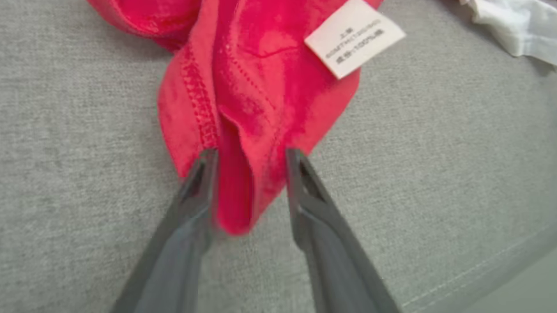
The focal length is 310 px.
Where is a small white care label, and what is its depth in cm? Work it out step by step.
Pixel: (357, 32)
Edges: (325, 64), (381, 13)
Span in the image = √((381 - 325)² + (64 - 13)²) = 76 px
True span ≈ 2.6 cm
Depth = focal length · true span / span in the image = 310 · 2.6 / 76 = 10.6 cm
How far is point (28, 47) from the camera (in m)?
0.108
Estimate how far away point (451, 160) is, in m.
0.168
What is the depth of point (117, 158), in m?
0.105
